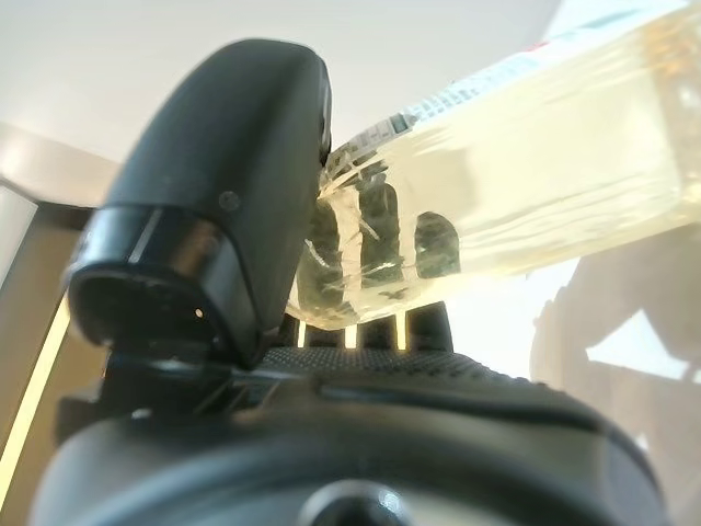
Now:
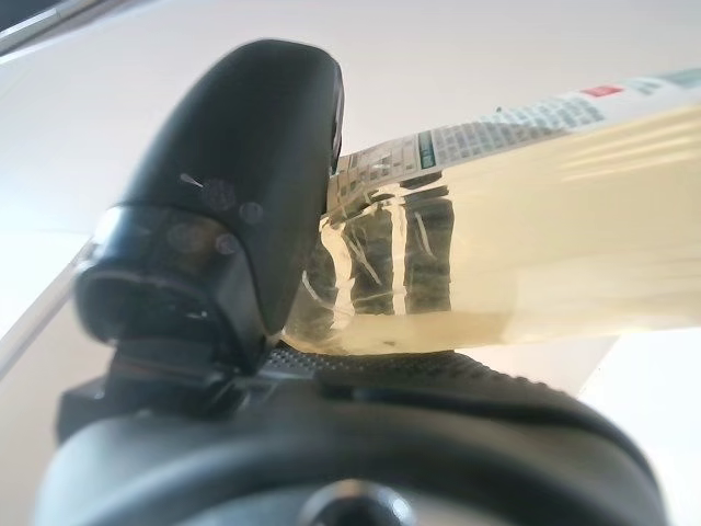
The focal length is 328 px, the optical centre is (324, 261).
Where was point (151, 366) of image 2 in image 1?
moved
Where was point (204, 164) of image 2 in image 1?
moved
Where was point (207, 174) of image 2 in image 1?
moved
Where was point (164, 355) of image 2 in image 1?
moved
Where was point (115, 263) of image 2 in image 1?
on the gripper
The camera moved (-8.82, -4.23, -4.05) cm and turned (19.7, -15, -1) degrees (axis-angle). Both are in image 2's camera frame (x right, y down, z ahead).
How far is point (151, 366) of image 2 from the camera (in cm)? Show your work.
Same point in image 1: it moved, so can't triangulate
Estimated depth ≈ 5.4 cm
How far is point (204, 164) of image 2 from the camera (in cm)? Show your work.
Same point in image 1: it moved, so can't triangulate
Estimated depth ≈ 5.3 cm
